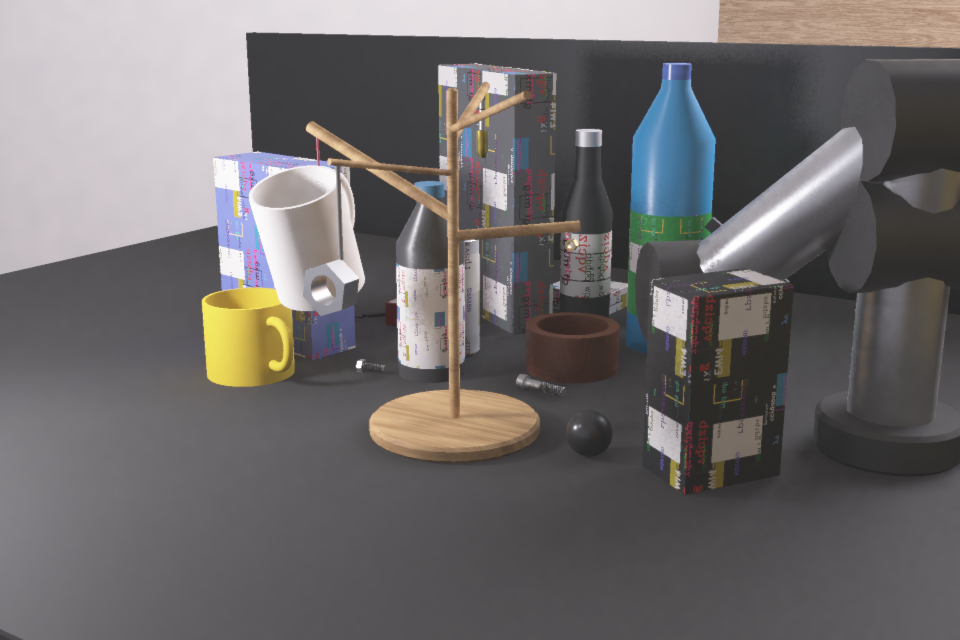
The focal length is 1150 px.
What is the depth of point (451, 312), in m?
1.013
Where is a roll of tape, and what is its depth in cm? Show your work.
Position in the image: (572, 350)
Opposite edges: (526, 346), (618, 349)
Apparent size = sqrt((618 - 526)^2 + (349 - 346)^2) = 92 px
Actual size ≈ 9.5 cm
Distance = focal length * actual size / apparent size = 1150 * 9.5 / 92 = 118.8 cm
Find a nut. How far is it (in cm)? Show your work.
Position in the image: (319, 288)
Opposite edges: (303, 296), (358, 278)
Apparent size = sqrt((358 - 303)^2 + (296 - 278)^2) = 58 px
Actual size ≈ 4.9 cm
Distance = focal length * actual size / apparent size = 1150 * 4.9 / 58 = 97.2 cm
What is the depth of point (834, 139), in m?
0.948
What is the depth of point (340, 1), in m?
3.709
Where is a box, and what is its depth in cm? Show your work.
Position in the image: (716, 378)
Opposite edges: (713, 488), (722, 271)
Apparent size = sqrt((722 - 713)^2 + (488 - 271)^2) = 217 px
Actual size ≈ 17.4 cm
Distance = focal length * actual size / apparent size = 1150 * 17.4 / 217 = 92.2 cm
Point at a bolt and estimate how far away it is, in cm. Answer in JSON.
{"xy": [539, 386], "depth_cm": 113.8}
